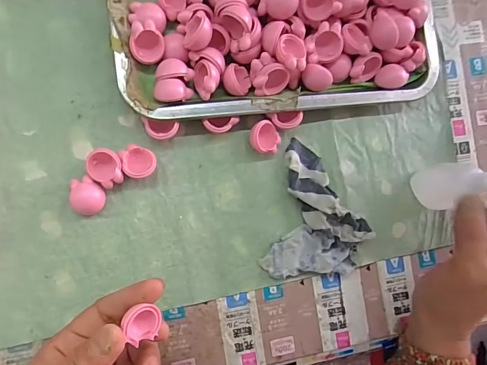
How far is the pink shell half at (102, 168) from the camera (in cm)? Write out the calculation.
Endpoints: (104, 148), (104, 189)
True span ≈ 3.6 cm
Apparent span = 189 − 148 = 41 px
Focal length ≈ 380 px
Depth = focal length × true span / apparent span = 380 × 3.6 / 41 = 33.4 cm
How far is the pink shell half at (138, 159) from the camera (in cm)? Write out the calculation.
Endpoints: (120, 161), (157, 161)
True span ≈ 3.3 cm
Apparent span = 157 − 120 = 37 px
Depth = focal length × true span / apparent span = 380 × 3.3 / 37 = 33.9 cm
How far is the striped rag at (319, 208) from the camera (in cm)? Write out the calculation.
Endpoints: (294, 137), (294, 277)
True span ≈ 13.2 cm
Apparent span = 277 − 137 = 140 px
Depth = focal length × true span / apparent span = 380 × 13.2 / 140 = 35.8 cm
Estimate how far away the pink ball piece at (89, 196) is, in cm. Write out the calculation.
Endpoints: (86, 175), (86, 216)
True span ≈ 3.6 cm
Apparent span = 216 − 175 = 41 px
Depth = focal length × true span / apparent span = 380 × 3.6 / 41 = 33.4 cm
